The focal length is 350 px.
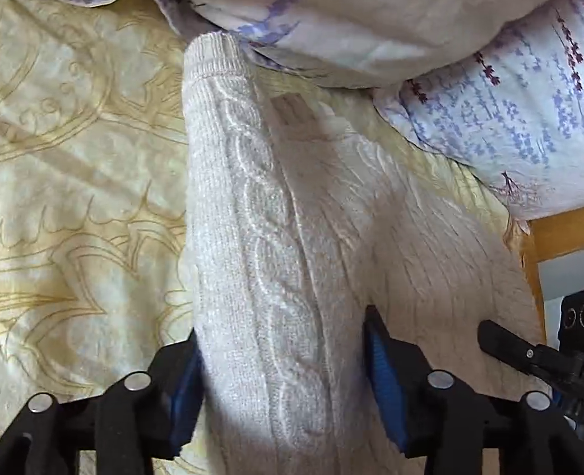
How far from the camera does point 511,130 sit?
26.5cm

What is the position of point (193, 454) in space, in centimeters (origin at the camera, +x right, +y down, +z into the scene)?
(-3.6, 7.9, 10.3)

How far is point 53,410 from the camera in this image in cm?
6.0

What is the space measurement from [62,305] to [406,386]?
106 mm

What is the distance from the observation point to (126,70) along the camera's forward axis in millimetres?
129

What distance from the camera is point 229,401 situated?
85mm

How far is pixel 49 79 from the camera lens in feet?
0.341

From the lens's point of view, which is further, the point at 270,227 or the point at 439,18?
the point at 439,18

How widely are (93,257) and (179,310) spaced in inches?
1.43

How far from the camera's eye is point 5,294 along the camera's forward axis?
81mm

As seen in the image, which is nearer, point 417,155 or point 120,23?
point 120,23

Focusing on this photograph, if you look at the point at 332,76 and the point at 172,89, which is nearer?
the point at 172,89

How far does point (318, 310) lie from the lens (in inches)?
3.76

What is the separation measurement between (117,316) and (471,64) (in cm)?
29.7

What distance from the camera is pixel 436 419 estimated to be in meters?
0.067

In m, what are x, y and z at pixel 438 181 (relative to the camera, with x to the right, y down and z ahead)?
(0.140, -0.052, 0.305)

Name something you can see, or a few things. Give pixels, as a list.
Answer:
- cream cable-knit sweater (292, 224)

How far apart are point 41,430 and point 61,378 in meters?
0.039
